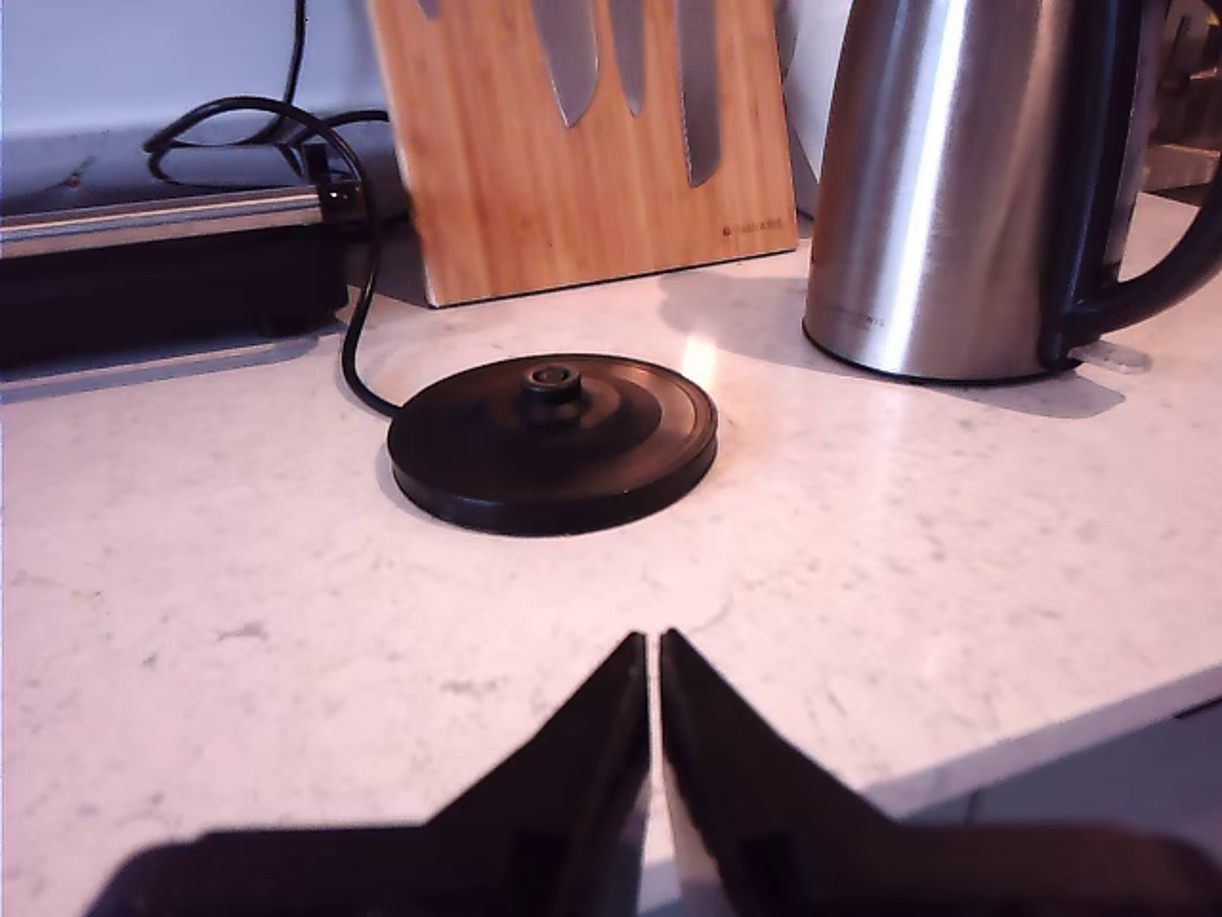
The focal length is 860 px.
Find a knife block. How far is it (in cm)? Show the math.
Position in the image: (527, 201)
Endpoints: (398, 153), (784, 112)
Apparent size = √((784 − 398)² + (153 − 112)²) = 388 px
Real size ≈ 28.5 cm
Depth = focal length × real size / apparent size = 860 × 28.5 / 388 = 63.2 cm
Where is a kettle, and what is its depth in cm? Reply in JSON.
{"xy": [990, 123], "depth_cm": 40.2}
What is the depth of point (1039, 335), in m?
0.45
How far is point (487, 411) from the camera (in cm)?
40.6
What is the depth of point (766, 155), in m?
0.65
